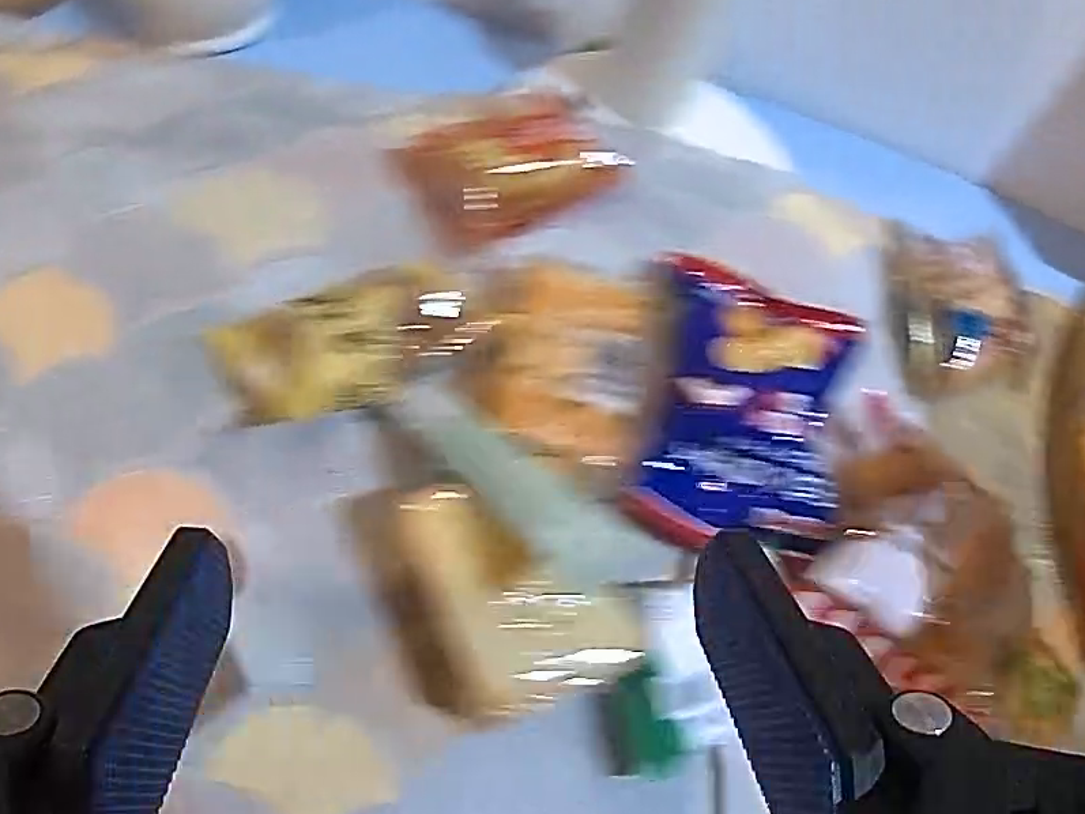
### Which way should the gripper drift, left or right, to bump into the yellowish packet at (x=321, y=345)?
left

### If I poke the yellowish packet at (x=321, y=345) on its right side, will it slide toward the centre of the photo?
no

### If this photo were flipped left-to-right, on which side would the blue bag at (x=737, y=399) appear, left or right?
left

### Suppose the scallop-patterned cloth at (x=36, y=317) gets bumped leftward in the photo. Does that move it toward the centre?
no

